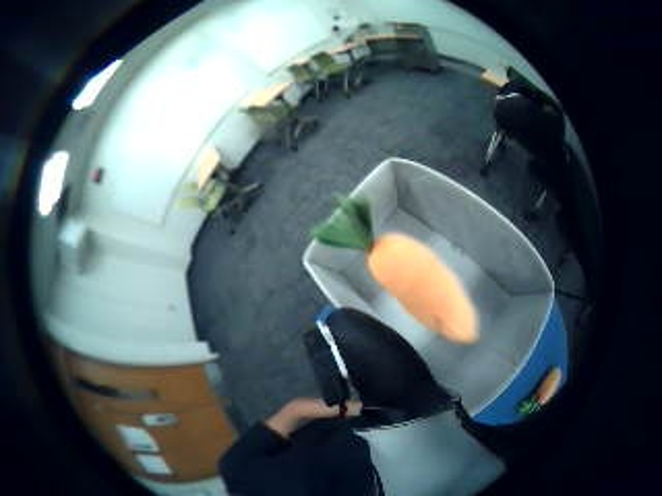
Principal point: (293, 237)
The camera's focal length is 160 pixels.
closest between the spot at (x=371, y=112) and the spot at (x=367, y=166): spot at (x=367, y=166)
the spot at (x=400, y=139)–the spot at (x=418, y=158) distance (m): 0.29
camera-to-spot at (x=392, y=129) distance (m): 1.27
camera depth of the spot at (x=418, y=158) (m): 1.06
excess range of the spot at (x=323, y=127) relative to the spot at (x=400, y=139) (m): 0.49
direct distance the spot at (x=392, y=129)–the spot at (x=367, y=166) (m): 0.60
